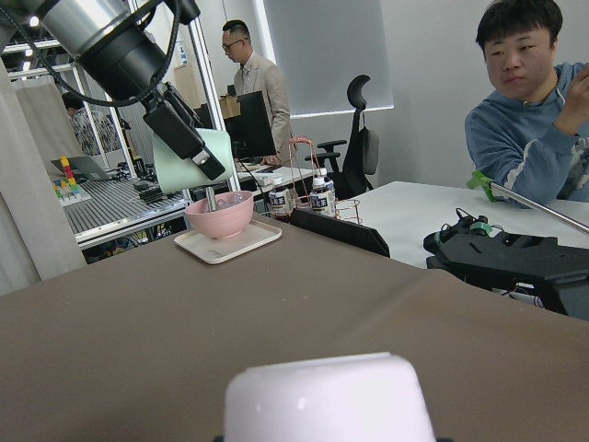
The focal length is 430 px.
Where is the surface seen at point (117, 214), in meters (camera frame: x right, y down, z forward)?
(-0.843, -0.026, 2.013)

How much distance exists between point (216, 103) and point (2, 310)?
80.9 centimetres

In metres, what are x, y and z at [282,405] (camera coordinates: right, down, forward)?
(-0.003, 0.047, 0.107)

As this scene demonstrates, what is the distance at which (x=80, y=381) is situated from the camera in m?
0.673

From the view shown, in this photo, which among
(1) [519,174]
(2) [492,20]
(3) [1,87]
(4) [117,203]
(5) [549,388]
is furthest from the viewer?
(4) [117,203]

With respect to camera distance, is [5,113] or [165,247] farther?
[5,113]

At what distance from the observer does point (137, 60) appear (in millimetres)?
455

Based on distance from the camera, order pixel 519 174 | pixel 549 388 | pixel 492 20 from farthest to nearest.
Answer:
1. pixel 519 174
2. pixel 492 20
3. pixel 549 388

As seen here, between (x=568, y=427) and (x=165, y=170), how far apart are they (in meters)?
0.518

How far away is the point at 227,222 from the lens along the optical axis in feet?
3.764

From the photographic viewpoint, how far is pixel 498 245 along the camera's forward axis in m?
0.775

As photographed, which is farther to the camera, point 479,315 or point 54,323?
point 54,323

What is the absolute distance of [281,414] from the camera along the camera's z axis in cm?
10.6

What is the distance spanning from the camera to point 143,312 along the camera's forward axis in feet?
2.838

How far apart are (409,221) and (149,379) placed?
91.3 centimetres

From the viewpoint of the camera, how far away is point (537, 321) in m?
0.582

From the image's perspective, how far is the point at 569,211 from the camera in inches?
45.10

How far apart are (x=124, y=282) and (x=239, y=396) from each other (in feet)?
3.341

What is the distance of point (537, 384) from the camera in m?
0.479

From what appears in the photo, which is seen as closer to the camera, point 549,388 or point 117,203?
point 549,388

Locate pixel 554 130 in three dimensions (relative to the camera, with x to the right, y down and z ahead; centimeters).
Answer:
(63.1, -21.8, 103.6)

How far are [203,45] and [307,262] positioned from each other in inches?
30.84

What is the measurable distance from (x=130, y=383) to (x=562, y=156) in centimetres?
109.4
